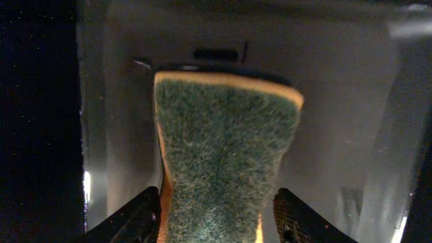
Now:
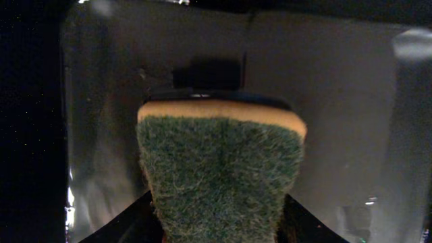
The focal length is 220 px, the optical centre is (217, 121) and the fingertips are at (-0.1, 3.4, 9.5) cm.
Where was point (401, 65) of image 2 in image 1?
[398, 45]
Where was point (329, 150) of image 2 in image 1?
[328, 127]
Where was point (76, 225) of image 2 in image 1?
[92, 197]
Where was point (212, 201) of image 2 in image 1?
[215, 162]
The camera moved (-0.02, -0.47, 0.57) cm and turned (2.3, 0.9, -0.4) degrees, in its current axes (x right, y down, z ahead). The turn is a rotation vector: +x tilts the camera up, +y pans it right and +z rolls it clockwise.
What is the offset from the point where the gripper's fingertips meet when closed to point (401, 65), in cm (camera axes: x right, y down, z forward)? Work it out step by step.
In image 1: (398, 45)
Lens distortion: small
With the camera's turn undone = (398, 45) rotated by (-2.3, -0.9, 0.4) degrees = (391, 57)
Disparity in x = 391 - 401 = -10 px
Pixels from centre = 391 - 217 = 174 px
Depth = (focal length * move right - pixels from centre * move ahead) / disparity = (220 * (-0.02) - 174 * 0.57) / (-10) = (-4.4 - 99.18) / (-10) = -103.58 / (-10) = 10.4 cm
Right of the camera = (x - centre x) * depth / focal length = (401 - 217) * 10.4 / 220 = 8.7 cm
Down from the camera = (y - centre y) * depth / focal length = (65 - 121) * 10.4 / 220 = -2.6 cm
From the fingertips = (right, down, depth) - fingertips = (8.7, -2.6, 10.4) - (-0.1, 3.4, 9.5) = (8.8, -6.0, 0.9) cm
Between the fingers? no
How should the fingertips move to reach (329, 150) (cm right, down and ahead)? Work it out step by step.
In image 1: (328, 127)
Lens distortion: small, but there's too little parallax to triangulate reliably
Estimated depth: about 10.1 cm
Right of the camera = (x - centre x) * depth / focal length = (329 - 217) * 10.1 / 220 = 5.1 cm
Down from the camera = (y - centre y) * depth / focal length = (150 - 121) * 10.1 / 220 = 1.3 cm
From the fingertips = (right, down, depth) - fingertips = (5.1, 1.3, 10.1) - (-0.1, 3.4, 9.5) = (5.2, -2.1, 0.6) cm
Between the fingers? no
